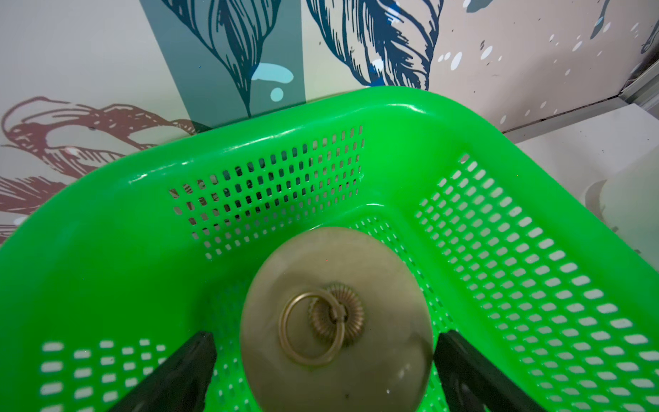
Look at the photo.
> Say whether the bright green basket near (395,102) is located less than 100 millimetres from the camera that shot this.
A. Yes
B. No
B
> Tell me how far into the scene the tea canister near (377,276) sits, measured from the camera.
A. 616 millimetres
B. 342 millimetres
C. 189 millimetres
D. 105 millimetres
D
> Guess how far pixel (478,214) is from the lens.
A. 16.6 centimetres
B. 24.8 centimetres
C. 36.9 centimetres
A
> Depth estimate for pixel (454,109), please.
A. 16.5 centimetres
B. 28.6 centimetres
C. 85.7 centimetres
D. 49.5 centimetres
A
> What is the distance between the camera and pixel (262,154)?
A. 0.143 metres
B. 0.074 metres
A
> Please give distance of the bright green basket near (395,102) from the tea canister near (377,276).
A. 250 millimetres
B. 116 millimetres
B
